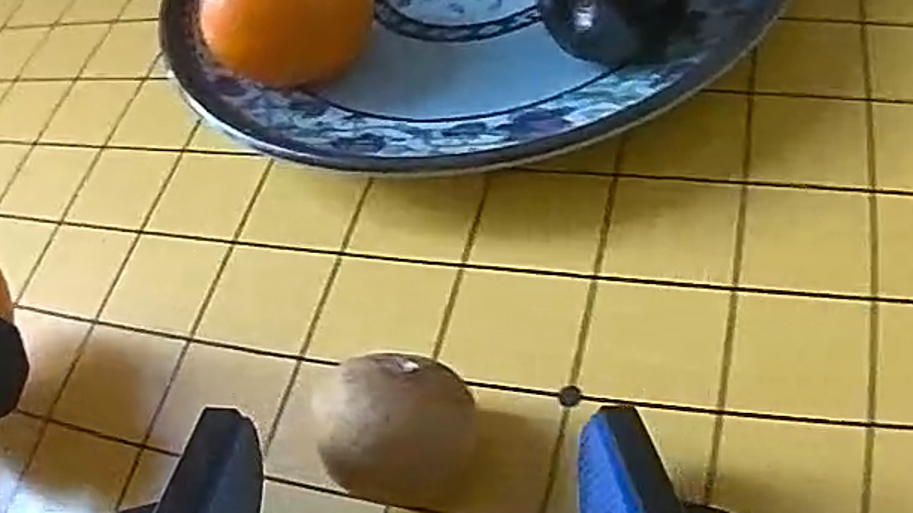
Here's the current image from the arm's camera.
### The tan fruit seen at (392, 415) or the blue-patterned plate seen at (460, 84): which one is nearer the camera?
tan fruit

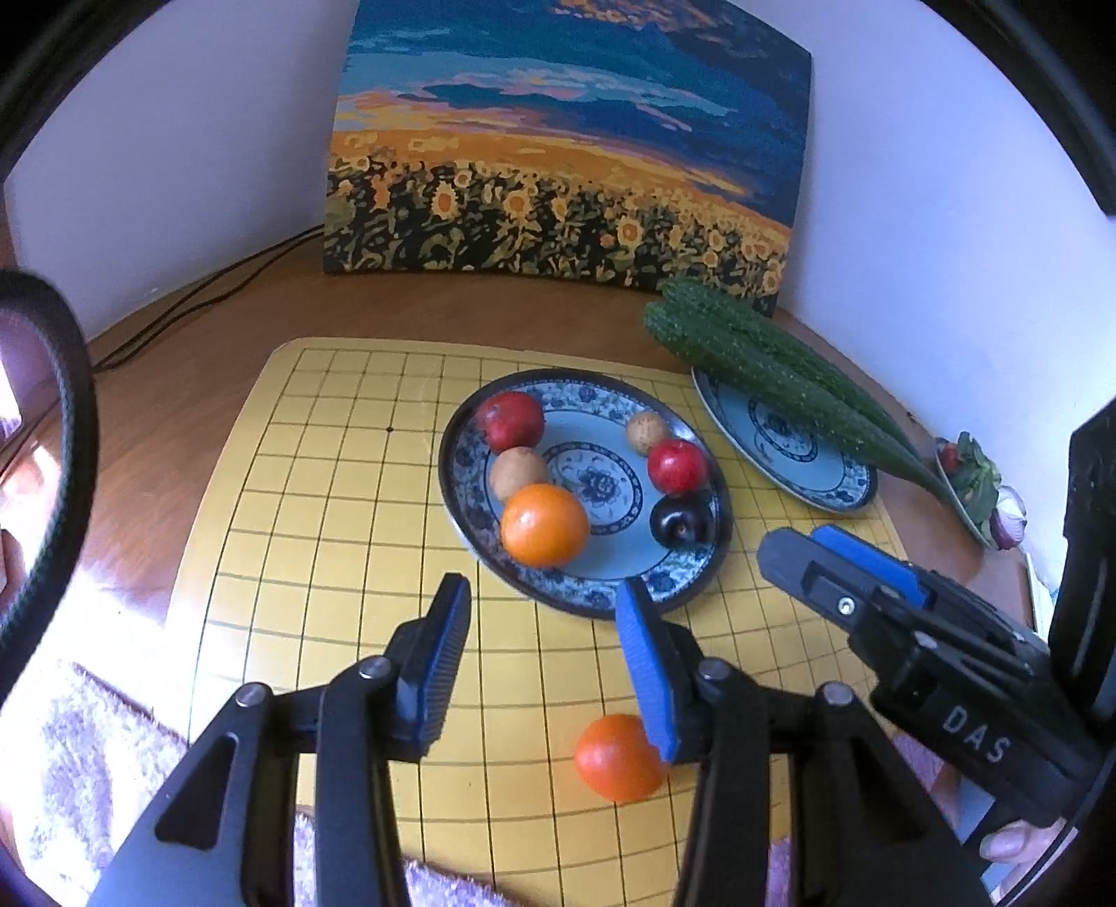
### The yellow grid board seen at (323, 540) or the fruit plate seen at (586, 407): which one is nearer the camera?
yellow grid board

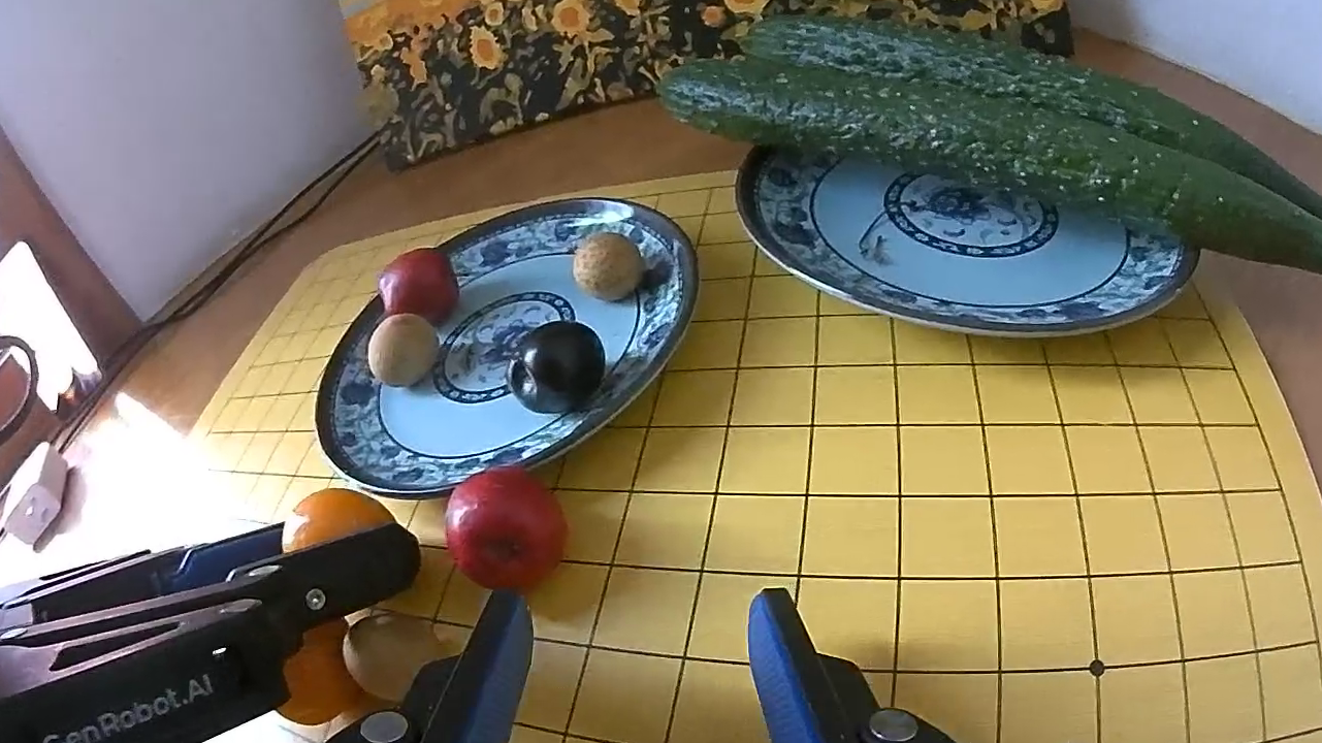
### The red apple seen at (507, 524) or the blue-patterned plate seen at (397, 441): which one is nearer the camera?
red apple

